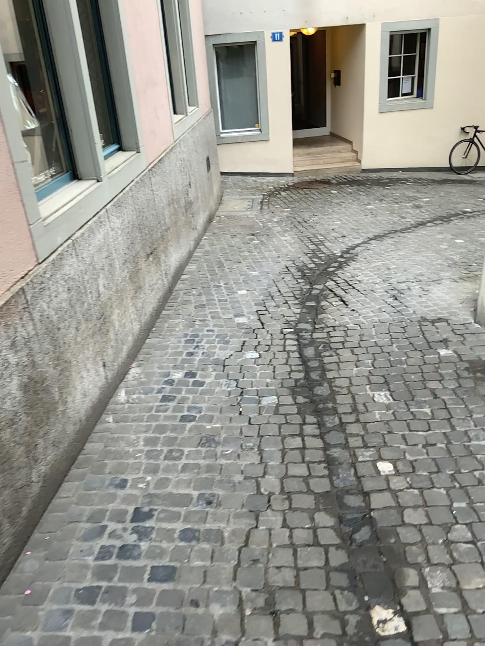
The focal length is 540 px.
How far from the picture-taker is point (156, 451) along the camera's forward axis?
2709mm

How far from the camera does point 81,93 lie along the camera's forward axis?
123 inches

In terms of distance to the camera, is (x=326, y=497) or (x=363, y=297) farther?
(x=363, y=297)

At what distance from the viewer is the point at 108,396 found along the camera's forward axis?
3.18 metres

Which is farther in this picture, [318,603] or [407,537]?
[407,537]

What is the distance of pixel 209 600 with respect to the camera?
1856 millimetres

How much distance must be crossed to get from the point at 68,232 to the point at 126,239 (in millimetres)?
915

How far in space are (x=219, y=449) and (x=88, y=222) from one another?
57.4 inches

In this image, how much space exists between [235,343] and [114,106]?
198 cm

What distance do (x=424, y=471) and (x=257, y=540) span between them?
841mm

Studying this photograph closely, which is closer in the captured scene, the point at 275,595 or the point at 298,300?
the point at 275,595

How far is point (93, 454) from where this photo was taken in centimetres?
269

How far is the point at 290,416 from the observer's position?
9.75ft

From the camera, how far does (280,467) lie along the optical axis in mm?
2559

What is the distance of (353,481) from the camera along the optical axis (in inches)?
95.0

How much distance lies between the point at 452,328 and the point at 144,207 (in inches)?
97.9

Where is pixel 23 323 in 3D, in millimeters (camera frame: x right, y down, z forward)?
(-904, 29, 2221)

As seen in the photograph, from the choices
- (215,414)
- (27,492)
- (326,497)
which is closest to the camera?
(27,492)

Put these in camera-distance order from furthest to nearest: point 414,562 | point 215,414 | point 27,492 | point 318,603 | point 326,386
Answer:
1. point 326,386
2. point 215,414
3. point 27,492
4. point 414,562
5. point 318,603

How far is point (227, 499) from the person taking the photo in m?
2.36

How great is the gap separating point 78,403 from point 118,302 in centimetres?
93

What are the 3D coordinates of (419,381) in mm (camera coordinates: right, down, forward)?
(1057, 387, 3193)

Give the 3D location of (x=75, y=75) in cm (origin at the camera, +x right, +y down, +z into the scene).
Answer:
(-95, -137, 307)
